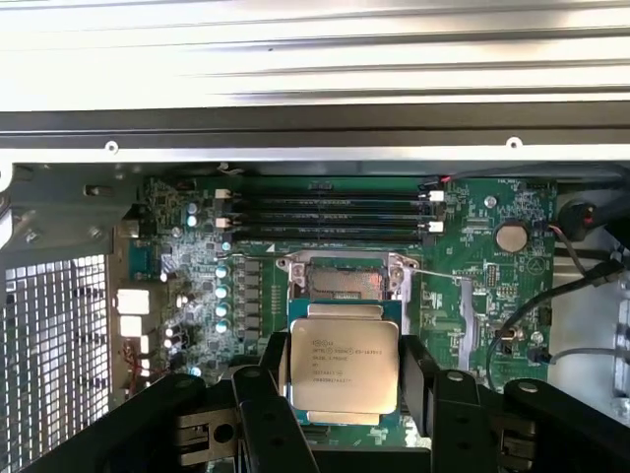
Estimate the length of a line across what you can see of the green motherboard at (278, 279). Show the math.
Physical size ≈ 30.5 cm
Opposite edges: (130, 278), (550, 283)
Apparent size = sqrt((550 - 130)^2 + (283 - 278)^2) = 420 px
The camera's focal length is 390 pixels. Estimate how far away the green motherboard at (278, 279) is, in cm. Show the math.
Distance from the camera = focal length * physical size / apparent size = 390 * 30.5 / 420 = 28.3 cm
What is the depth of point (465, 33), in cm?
28.6
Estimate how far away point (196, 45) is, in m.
0.312
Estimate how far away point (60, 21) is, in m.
0.321
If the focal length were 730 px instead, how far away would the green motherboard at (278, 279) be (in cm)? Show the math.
Distance from the camera = focal length * physical size / apparent size = 730 * 30.5 / 420 = 53.0 cm
